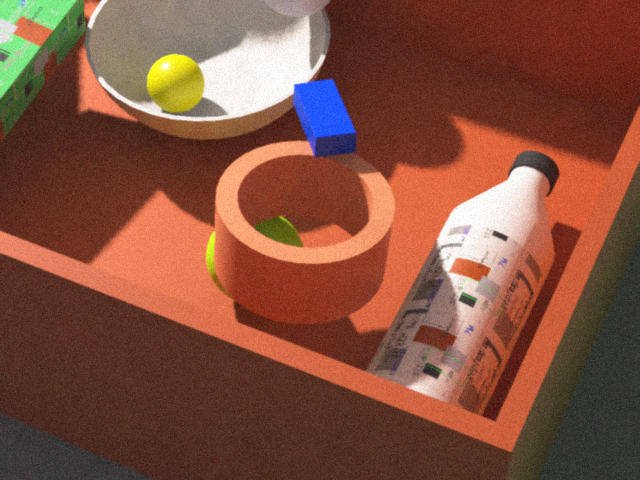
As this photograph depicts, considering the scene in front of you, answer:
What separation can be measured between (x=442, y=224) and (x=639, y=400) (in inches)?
6.79

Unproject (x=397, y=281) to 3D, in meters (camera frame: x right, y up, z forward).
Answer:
(0.049, -0.026, 0.849)

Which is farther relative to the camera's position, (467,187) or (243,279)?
(467,187)

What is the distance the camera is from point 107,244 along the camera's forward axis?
2.855 feet

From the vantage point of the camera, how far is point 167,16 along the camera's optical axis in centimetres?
97.6

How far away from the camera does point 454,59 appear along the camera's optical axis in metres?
0.97

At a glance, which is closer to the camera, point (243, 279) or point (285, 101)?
point (243, 279)

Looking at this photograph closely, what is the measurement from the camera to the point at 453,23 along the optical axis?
95.0 centimetres

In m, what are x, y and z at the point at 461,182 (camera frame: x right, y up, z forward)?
(0.095, 0.038, 0.901)

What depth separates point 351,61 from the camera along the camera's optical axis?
0.98 meters

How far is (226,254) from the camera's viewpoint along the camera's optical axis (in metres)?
0.74

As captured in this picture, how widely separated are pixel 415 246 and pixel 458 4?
0.605 ft

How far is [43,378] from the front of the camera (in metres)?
0.73

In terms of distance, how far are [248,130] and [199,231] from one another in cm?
7.5

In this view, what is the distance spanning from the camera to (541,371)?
604 millimetres

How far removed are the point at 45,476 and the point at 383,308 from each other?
0.744 feet

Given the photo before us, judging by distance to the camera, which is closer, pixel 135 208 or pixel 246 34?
pixel 135 208
